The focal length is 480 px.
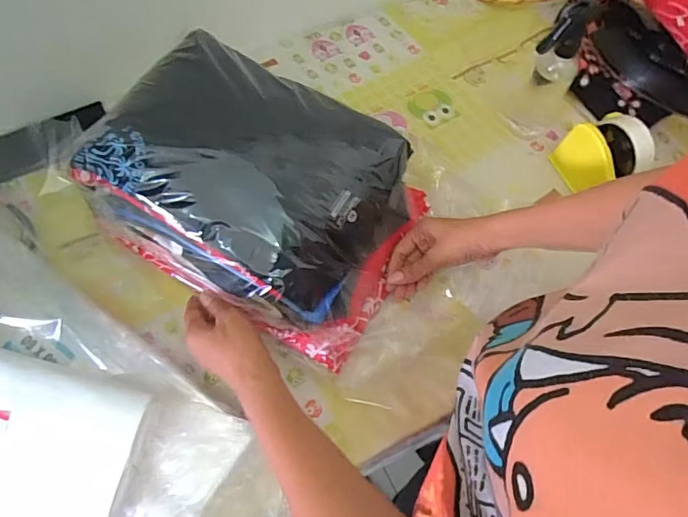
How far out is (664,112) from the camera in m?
0.715

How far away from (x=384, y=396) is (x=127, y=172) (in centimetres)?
35.5

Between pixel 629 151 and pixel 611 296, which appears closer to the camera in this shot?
pixel 611 296

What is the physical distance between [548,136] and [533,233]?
0.280 metres

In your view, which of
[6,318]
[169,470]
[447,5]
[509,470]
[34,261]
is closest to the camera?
[509,470]

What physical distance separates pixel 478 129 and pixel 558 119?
0.116 metres

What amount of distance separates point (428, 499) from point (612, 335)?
309 millimetres

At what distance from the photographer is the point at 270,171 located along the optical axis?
0.492 meters

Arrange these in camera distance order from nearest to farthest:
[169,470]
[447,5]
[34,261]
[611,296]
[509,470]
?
[509,470]
[611,296]
[169,470]
[34,261]
[447,5]

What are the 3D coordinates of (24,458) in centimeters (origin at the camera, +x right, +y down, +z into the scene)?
(-31.0, 19.4, 46.3)

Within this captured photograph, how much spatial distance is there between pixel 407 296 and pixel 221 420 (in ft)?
0.844

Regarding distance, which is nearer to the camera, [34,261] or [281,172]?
[281,172]

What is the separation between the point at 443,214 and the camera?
2.089ft

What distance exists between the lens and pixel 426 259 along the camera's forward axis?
1.811ft

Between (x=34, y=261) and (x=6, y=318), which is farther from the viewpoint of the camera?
(x=34, y=261)

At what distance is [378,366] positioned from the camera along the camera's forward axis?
0.549m

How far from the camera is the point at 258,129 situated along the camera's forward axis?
50.5 centimetres

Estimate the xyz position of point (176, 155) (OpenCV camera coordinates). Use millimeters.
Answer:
(-165, -101, 473)

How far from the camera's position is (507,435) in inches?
8.45

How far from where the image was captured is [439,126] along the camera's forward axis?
2.334ft

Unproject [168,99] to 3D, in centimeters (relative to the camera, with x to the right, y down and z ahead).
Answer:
(-18.3, -16.6, 50.4)

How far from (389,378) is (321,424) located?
9.0cm

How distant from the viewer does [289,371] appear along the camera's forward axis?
0.559m
